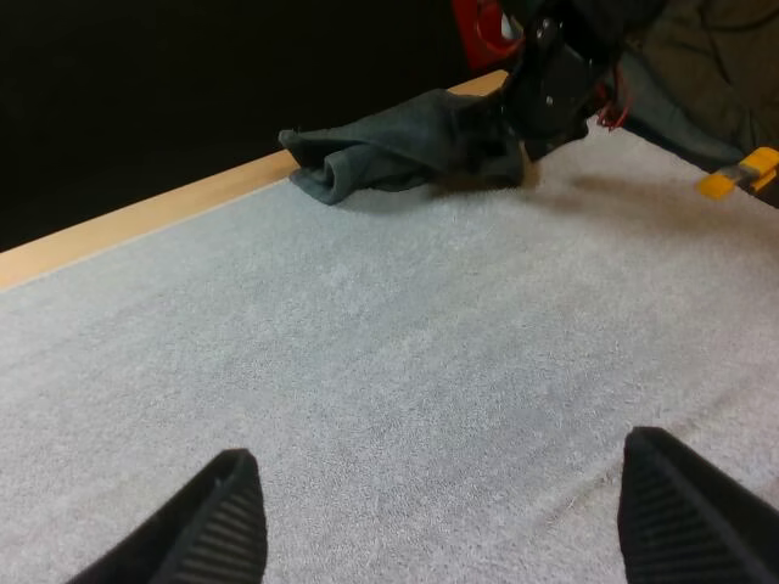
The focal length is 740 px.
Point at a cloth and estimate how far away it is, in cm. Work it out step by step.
Position in the image: (404, 146)
Endpoints: (395, 106), (404, 189)
Apparent size = √((404 − 395)² + (189 − 106)²) = 83 px
True size ≈ 7.8 cm
Distance from the camera = focal length × true size / apparent size = 740 × 7.8 / 83 = 69.5 cm
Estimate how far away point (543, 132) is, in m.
0.61
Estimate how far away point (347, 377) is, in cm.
54.7
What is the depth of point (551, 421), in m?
0.52
